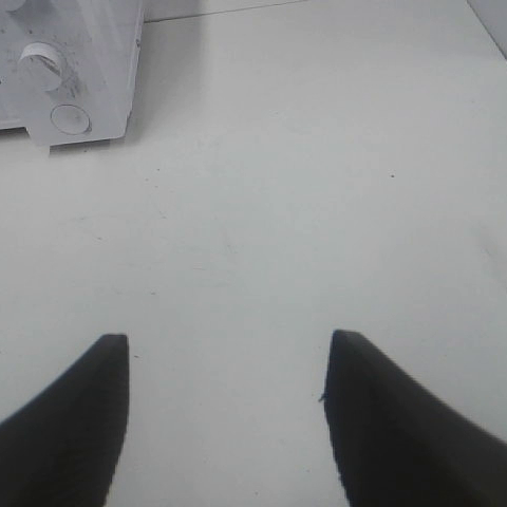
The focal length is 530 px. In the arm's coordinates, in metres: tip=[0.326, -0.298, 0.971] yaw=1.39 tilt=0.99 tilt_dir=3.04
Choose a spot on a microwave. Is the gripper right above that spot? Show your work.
Microwave: at (44, 68)
Going straight down, the gripper lands: below the picture
Error right in the picture: about -0.166 m
Error up in the picture: about 0.329 m
Picture right, in the arm's axes = (cos(yaw), sin(yaw)) = (cos(1.39), sin(1.39)) = (0.180, 0.984)
Picture up, in the arm's axes = (-sin(yaw), cos(yaw)) = (-0.984, 0.180)
Move = error right * picture right + error up * picture up = -0.166 * (0.180, 0.984) + 0.329 * (-0.984, 0.180) = (-0.354, -0.104) m
Goal = tip + move = (0.326, -0.298) + (-0.354, -0.104) = (-0.028, -0.402) m
Distance to move = sqrt((-0.354)^2 + (-0.104)^2) = 0.369 m
Lined up (within 0.02 m)? 0.369 >= 0.02, so no
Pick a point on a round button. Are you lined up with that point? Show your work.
Round button: at (71, 120)
Going straight down, the gripper lands: below the picture
Error right in the picture: about -0.170 m
Error up in the picture: about 0.340 m
Picture right, in the arm's axes = (cos(yaw), sin(yaw)) = (cos(1.39), sin(1.39)) = (0.180, 0.984)
Picture up, in the arm's axes = (-sin(yaw), cos(yaw)) = (-0.984, 0.180)
Move = error right * picture right + error up * picture up = -0.170 * (0.180, 0.984) + 0.340 * (-0.984, 0.180) = (-0.365, -0.106) m
Goal = tip + move = (0.326, -0.298) + (-0.365, -0.106) = (-0.039, -0.404) m
Distance to move = sqrt((-0.365)^2 + (-0.106)^2) = 0.380 m
Lined up (within 0.02 m)? 0.380 >= 0.02, so no
